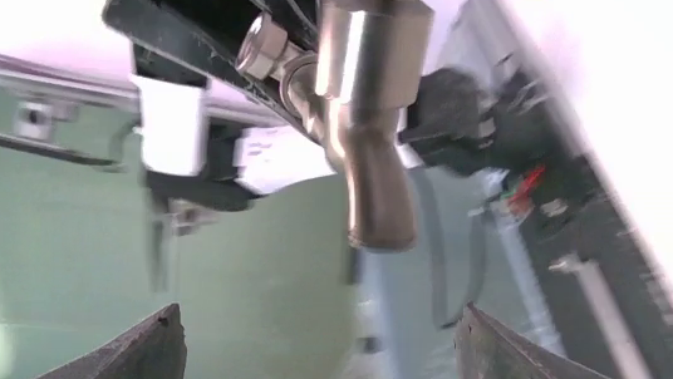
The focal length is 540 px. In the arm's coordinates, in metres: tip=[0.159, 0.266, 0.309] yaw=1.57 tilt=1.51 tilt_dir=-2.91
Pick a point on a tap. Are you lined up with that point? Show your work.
Tap: pixel (368, 102)
Going straight down, the gripper lands: right of the picture
Error right in the picture ≈ 0.034 m (as if seen from straight overhead; perspective puts the point's pixel left of the landing spot)
Error up in the picture ≈ 0.047 m
Picture right, in the arm's axes = (cos(yaw), sin(yaw)) = (cos(1.57), sin(1.57)) = (0.001, 1.000)
Picture up, in the arm's axes = (-sin(yaw), cos(yaw)) = (-1.000, 0.001)
Move = error right * picture right + error up * picture up = 0.034 * (0.001, 1.000) + 0.047 * (-1.000, 0.001) = (-0.047, 0.034) m
New position = tip + move = (0.159, 0.266) + (-0.047, 0.034) = (0.112, 0.300) m
Length of the move = sqrt((-0.047)^2 + 0.034^2) = 0.058 m
Lined up (within 0.02 m)? 0.058 >= 0.02, so no
